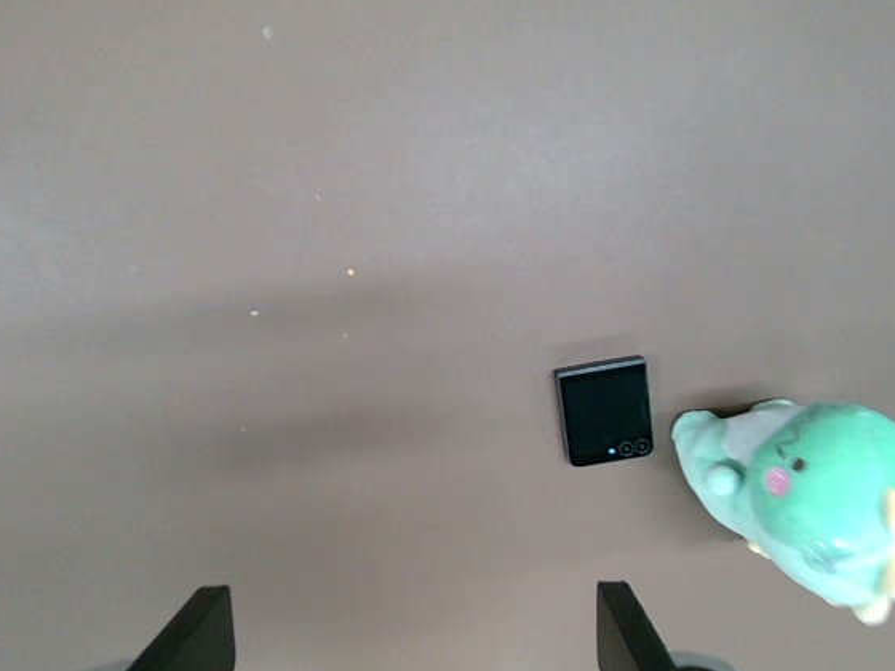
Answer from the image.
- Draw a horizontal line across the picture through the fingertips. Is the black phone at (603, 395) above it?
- Yes.
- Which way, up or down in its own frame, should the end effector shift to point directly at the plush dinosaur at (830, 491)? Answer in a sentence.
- Shift down.
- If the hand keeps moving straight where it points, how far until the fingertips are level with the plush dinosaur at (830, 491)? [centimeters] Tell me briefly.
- Approx. 18.2 cm.
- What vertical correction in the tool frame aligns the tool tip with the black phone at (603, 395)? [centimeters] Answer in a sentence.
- You need 0.1 cm up.
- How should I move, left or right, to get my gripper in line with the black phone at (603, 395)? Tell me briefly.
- Confirmed: right.
